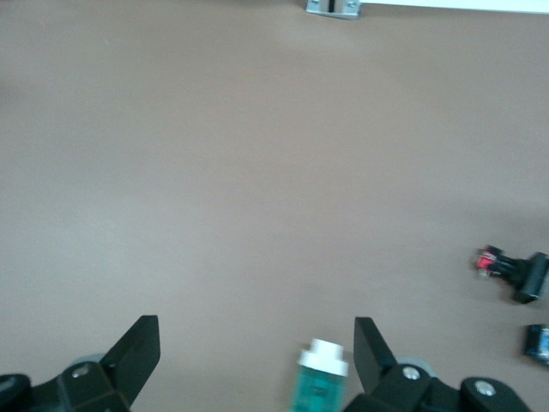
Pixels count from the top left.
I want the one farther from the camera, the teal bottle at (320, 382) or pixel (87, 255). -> Pixel (87, 255).
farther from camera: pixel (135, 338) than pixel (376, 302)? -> Nope.
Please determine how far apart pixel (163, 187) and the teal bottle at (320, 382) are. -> 11.9 inches.
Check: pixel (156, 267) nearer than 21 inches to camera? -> Yep.
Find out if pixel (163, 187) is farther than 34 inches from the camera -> Nope.
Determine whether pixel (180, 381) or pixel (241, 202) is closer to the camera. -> Pixel (180, 381).
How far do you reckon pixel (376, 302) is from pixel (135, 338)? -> 11.8 inches.
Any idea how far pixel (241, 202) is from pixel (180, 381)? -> 8.5 inches.
